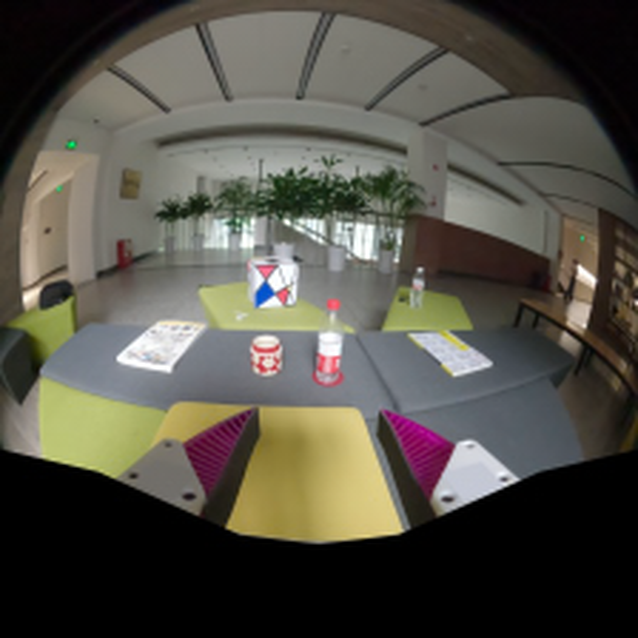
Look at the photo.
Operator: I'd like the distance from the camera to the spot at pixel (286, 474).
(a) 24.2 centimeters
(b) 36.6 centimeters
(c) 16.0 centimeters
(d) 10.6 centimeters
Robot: b
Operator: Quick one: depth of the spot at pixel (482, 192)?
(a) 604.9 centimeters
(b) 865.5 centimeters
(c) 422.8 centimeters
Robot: a
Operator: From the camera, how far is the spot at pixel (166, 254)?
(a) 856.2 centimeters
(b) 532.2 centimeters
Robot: b
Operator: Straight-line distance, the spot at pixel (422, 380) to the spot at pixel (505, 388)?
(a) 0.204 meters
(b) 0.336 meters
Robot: b
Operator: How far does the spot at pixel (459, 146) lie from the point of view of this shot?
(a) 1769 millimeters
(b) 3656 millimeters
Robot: b
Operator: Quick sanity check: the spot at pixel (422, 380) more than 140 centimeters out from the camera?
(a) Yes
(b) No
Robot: b
